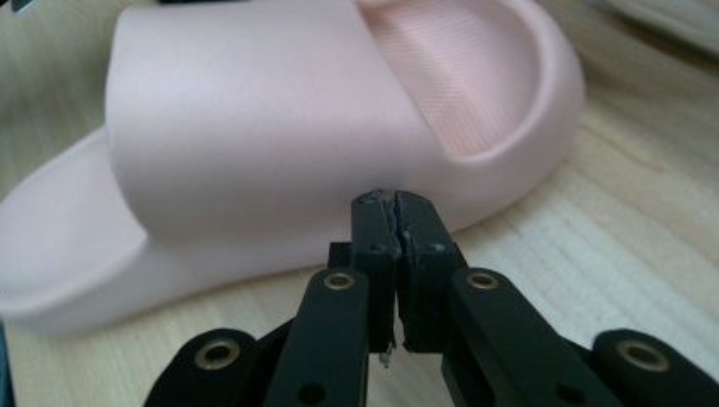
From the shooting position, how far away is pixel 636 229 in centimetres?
11.7

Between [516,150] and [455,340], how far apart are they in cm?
7.2

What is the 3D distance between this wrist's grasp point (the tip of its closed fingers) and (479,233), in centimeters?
3.9

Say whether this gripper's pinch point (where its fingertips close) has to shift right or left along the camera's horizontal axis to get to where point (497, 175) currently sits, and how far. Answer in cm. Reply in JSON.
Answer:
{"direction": "right", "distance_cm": 3.6}

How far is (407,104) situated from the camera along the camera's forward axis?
0.311 feet

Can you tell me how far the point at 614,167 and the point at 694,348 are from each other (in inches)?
2.31

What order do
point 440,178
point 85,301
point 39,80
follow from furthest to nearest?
point 39,80
point 85,301
point 440,178

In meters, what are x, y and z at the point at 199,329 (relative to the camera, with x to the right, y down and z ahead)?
(-0.065, 0.051, 0.150)

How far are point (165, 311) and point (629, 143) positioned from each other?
19.3cm

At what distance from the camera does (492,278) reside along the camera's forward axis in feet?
0.240

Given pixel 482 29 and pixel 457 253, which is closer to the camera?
pixel 457 253

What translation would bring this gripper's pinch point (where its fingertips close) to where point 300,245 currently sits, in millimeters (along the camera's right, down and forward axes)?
(-28, 6, 13)

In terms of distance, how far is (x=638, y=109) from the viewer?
132 millimetres

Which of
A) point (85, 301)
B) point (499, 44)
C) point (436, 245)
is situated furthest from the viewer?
point (85, 301)

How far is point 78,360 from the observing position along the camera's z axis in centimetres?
16.2

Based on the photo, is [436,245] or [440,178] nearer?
[436,245]

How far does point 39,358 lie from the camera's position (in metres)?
0.169

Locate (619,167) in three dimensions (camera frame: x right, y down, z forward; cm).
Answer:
(9.0, -1.3, 12.6)

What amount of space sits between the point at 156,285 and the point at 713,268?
0.193 metres

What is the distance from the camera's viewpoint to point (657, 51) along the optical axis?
0.452 feet

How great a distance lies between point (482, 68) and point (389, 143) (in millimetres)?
56

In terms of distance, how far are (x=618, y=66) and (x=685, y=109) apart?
0.028 m

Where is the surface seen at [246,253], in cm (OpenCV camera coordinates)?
(-4.3, 1.9, 14.1)

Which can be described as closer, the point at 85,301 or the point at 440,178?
the point at 440,178

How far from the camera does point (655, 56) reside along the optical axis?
137 millimetres

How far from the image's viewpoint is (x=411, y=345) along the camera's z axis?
3.18 inches

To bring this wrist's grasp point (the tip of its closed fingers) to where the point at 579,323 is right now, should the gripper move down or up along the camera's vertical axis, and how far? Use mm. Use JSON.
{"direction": "down", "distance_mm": 28}
